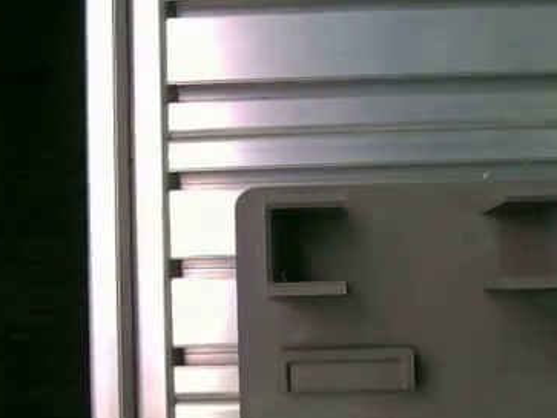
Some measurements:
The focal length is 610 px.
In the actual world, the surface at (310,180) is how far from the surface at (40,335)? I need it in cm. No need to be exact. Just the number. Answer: 101
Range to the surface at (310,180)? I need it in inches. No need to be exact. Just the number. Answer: 11
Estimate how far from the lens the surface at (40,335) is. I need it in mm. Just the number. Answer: 1145
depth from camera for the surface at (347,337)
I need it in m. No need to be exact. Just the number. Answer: 0.26
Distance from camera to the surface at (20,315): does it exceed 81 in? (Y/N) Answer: N.
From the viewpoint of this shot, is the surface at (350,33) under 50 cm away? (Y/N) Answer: Y.
